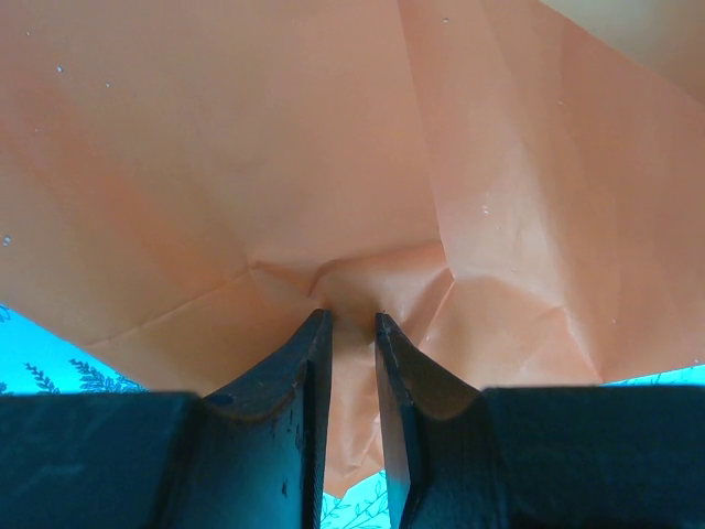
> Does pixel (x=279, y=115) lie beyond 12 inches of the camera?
no
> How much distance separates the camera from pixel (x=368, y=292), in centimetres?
around 14.6 centimetres
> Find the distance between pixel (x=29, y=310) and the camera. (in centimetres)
around 13.1 centimetres
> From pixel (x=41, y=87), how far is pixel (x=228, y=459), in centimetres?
around 12.2 centimetres
